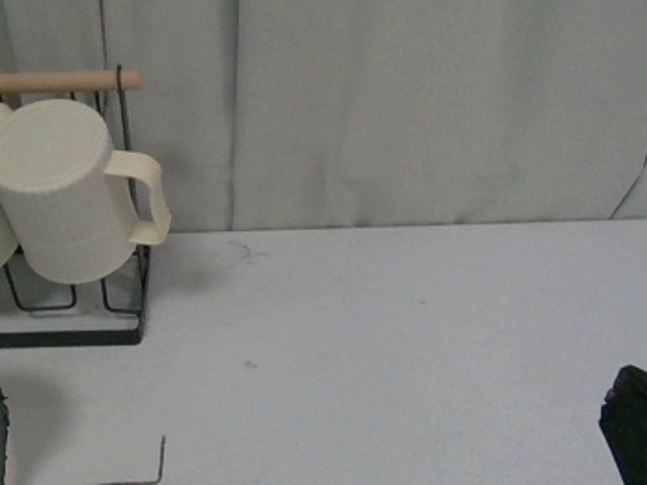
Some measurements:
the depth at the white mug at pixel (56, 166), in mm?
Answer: About 418 millimetres.
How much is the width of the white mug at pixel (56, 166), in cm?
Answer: About 8.8 centimetres.
